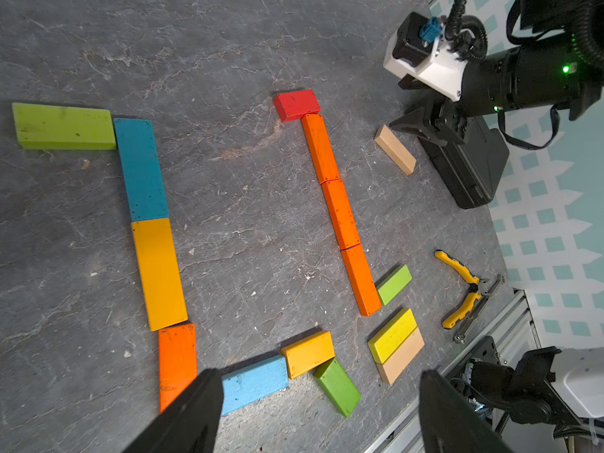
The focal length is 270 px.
sideways move needed to align with the yellow block at pixel (153, 241)? Use metres. -> left 0.146
Measure how far the red block at pixel (295, 104) sits above or below the gripper's centerline in the wrist view. Use metres. -> up 0.070
What about the half-hidden green block at pixel (52, 127), within 0.42 meters of the jaw tips? -> Yes.
If the gripper moves 0.6 meters in the direction it points, is it still short of the long green block at pixel (391, 286), or not? -> No.
How far forward is the red block at pixel (295, 104), measured from the fingertips along where the gripper points? Use metres. -> 0.327
Depth estimate for the yellow block at pixel (153, 241), please. Use metres. -> 0.238
